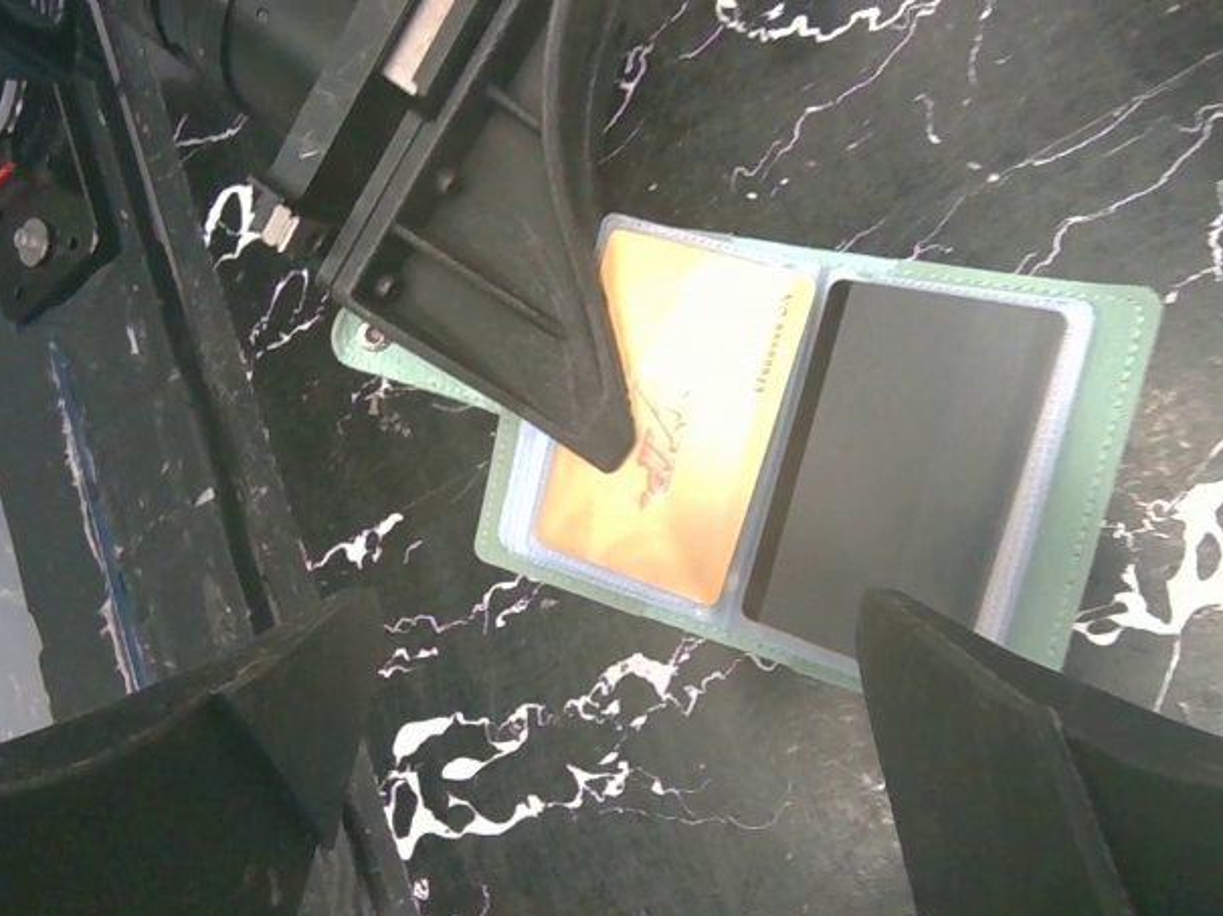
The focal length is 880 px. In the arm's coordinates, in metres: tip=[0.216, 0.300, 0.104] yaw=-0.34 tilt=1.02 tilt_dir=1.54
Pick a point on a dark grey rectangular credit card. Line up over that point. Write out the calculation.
Dark grey rectangular credit card: pixel (920, 399)
Spot straight below the gripper: (727, 586)
Gap right in the picture ≈ 0.047 m
Gap up in the picture ≈ 0.044 m
Picture right, in the arm's axes = (cos(yaw), sin(yaw)) = (cos(-0.34), sin(-0.34)) = (0.943, -0.333)
Picture up, in the arm's axes = (-sin(yaw), cos(yaw)) = (0.333, 0.943)
Move = gap right × picture right + gap up × picture up = 0.047 × (0.943, -0.333) + 0.044 × (0.333, 0.943) = (0.059, 0.026) m
Goal = tip + move = (0.216, 0.300) + (0.059, 0.026) = (0.275, 0.326) m
Distance to move = √(0.059² + 0.026²) = 0.064 m
Lined up before moving (within 0.02 m)? 0.064 ≥ 0.02, so no
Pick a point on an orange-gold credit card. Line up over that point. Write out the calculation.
Orange-gold credit card: pixel (706, 308)
Spot straight below the gripper: (727, 586)
Gap right in the picture ≈ -0.004 m
Gap up in the picture ≈ 0.071 m
Picture right, in the arm's axes = (cos(yaw), sin(yaw)) = (cos(-0.34), sin(-0.34)) = (0.943, -0.333)
Picture up, in the arm's axes = (-sin(yaw), cos(yaw)) = (0.333, 0.943)
Move = gap right × picture right + gap up × picture up = -0.004 × (0.943, -0.333) + 0.071 × (0.333, 0.943) = (0.020, 0.068) m
Goal = tip + move = (0.216, 0.300) + (0.020, 0.068) = (0.236, 0.368) m
Distance to move = √(0.020² + 0.068²) = 0.071 m
Lined up before moving (within 0.02 m)? 0.071 ≥ 0.02, so no
